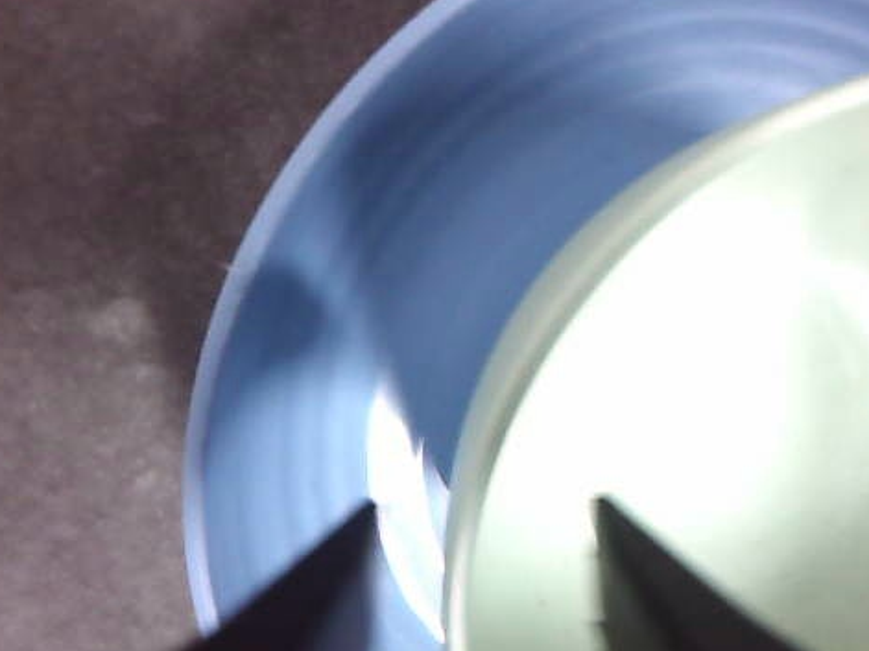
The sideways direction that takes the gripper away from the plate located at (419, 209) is right.
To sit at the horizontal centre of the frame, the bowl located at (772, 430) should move left.
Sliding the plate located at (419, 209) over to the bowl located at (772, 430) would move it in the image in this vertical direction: down.
